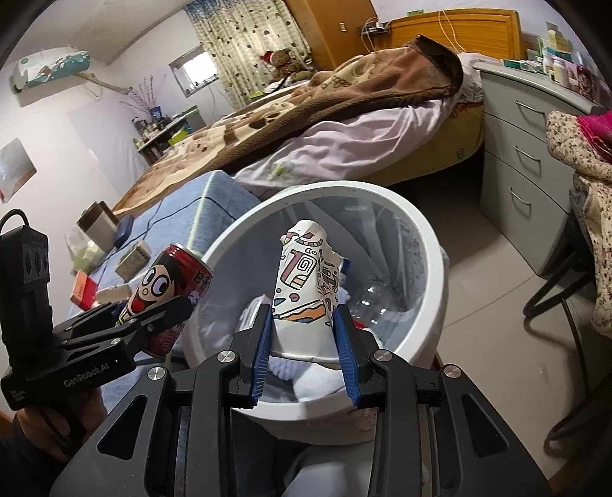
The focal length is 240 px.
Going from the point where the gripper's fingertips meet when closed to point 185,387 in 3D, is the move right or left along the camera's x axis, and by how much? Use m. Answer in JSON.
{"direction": "left", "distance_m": 0.039}

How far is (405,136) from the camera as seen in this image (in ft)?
1.660

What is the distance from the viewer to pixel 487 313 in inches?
20.15

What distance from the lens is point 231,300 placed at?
27.0 centimetres

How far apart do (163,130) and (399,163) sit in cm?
253.7

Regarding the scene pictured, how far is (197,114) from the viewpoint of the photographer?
87.19 inches

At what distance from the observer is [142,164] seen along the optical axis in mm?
2065

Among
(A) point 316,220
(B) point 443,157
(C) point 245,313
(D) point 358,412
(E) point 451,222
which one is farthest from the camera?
(E) point 451,222

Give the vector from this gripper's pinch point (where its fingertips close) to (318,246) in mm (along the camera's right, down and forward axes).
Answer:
(9, -40, 0)

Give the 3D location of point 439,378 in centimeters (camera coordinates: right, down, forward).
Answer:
(4.8, 4.3, 6.3)

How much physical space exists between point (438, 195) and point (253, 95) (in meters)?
2.215

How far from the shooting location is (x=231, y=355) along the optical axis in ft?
0.248

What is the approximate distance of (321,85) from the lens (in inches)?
32.44

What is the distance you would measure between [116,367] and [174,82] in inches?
122.01

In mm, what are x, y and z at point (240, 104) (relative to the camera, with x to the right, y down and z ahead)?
(-667, -1691, 2221)

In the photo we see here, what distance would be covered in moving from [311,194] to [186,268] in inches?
6.61

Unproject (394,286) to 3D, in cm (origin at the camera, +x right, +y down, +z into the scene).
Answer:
(11.8, 4.1, 27.5)

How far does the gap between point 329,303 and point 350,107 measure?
62.5 cm

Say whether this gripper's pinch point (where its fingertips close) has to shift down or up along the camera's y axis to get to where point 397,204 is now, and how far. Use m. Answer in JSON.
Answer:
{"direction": "up", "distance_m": 0.081}

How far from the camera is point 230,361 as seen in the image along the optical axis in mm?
73

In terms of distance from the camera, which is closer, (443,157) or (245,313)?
(245,313)

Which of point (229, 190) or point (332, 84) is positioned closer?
point (229, 190)

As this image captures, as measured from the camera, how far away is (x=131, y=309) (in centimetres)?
14.0

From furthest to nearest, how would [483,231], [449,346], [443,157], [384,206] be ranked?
1. [483,231]
2. [443,157]
3. [449,346]
4. [384,206]

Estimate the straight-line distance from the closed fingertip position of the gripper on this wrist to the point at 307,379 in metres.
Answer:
0.122

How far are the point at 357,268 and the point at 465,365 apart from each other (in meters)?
0.479

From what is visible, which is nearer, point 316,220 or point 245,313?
point 245,313
